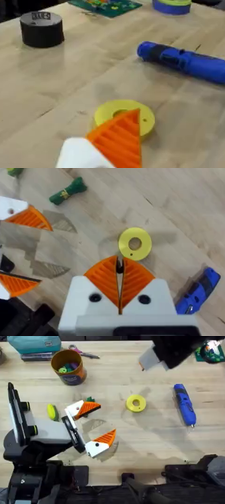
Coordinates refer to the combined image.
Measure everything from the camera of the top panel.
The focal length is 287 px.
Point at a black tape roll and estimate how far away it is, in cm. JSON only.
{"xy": [42, 27], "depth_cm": 57.8}
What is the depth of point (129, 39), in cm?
68.6
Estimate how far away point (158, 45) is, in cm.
58.9
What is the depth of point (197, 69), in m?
0.55
